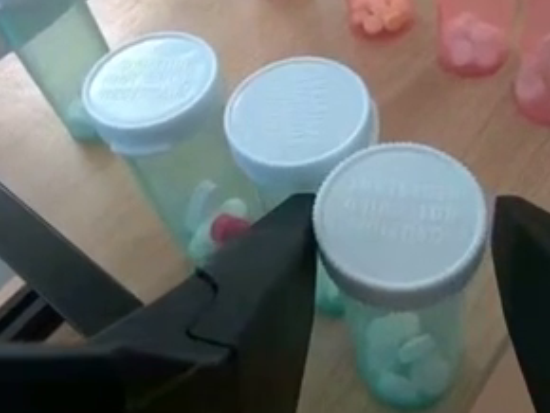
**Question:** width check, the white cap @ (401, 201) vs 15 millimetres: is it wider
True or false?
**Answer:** True.

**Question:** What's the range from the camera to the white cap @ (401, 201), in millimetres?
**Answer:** Its depth is about 94 millimetres.

